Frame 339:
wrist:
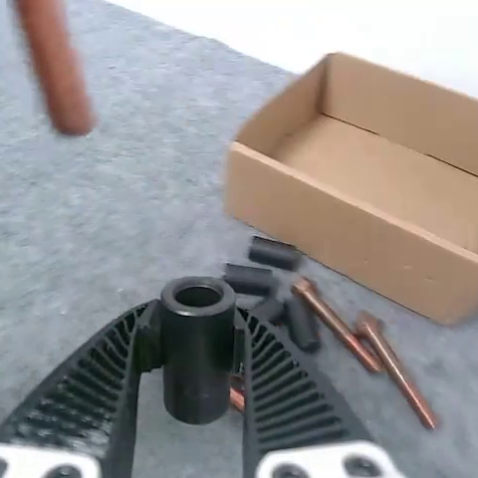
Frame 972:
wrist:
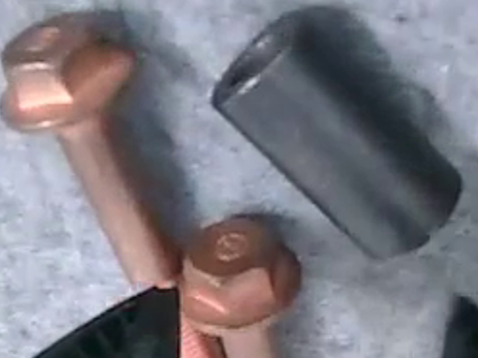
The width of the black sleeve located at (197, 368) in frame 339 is 0.8 inches.
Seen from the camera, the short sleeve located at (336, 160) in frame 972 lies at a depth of 4.6 inches.
